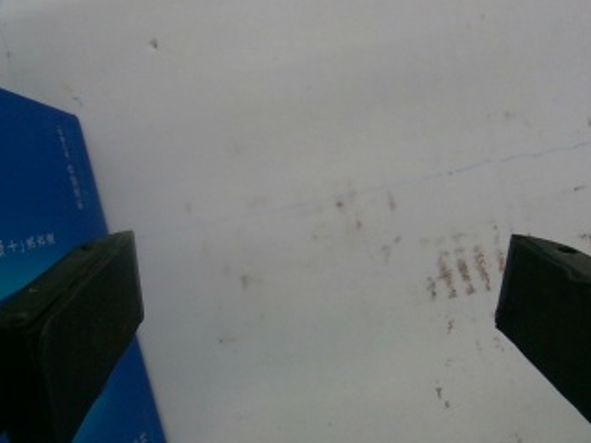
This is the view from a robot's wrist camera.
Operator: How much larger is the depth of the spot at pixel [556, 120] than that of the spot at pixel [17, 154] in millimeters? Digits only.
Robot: 67
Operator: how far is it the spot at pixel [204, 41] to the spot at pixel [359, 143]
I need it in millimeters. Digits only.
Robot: 113
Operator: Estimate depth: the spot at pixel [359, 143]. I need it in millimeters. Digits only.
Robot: 247
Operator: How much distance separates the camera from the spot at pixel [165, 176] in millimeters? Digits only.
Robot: 249
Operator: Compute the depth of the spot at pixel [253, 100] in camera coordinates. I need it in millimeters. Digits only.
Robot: 244
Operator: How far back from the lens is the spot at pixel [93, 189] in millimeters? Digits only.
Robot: 244
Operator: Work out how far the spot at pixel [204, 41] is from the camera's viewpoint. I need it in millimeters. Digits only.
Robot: 241
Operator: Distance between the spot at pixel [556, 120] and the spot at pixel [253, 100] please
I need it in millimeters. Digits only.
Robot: 182
